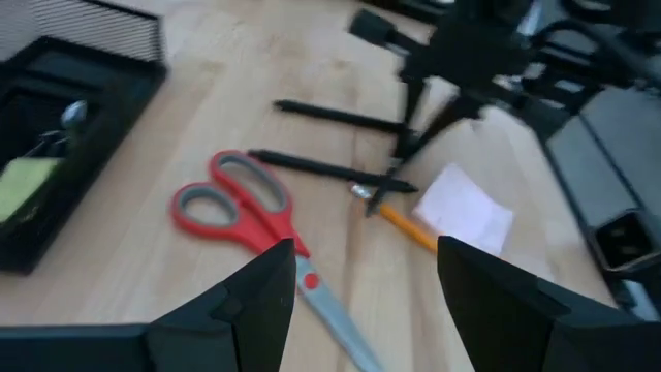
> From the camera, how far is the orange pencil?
25.0 centimetres
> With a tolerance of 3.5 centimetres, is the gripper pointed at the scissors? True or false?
false
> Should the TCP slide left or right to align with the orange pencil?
right
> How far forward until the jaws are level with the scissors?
9.9 centimetres
